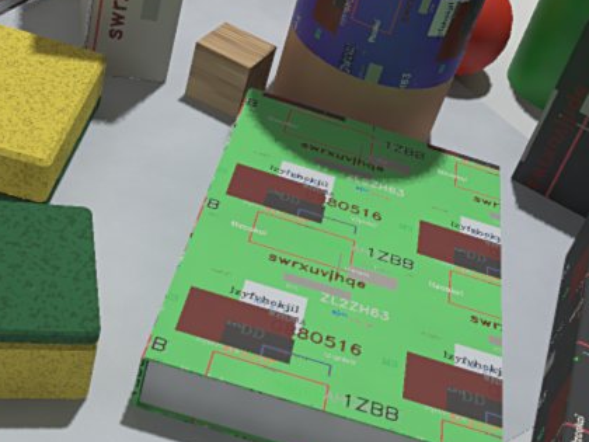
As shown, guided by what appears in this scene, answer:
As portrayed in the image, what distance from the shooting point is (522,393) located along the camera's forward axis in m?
0.40

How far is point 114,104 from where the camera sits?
0.48m

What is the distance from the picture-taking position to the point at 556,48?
1.868 ft

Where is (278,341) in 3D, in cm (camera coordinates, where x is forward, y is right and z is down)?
(35.1, -0.6, 4.2)

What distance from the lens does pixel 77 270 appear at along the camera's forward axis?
0.34m

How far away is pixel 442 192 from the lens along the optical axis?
44.9cm

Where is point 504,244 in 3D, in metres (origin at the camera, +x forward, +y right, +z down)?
(0.474, 0.099, 0.011)

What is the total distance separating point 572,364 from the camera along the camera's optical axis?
0.36 meters

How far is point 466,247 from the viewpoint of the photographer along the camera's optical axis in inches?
16.60

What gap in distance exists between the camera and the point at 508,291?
1.469 ft

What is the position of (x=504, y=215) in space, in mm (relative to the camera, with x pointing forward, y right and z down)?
(493, 103, -3)

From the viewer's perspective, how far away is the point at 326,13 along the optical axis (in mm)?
472
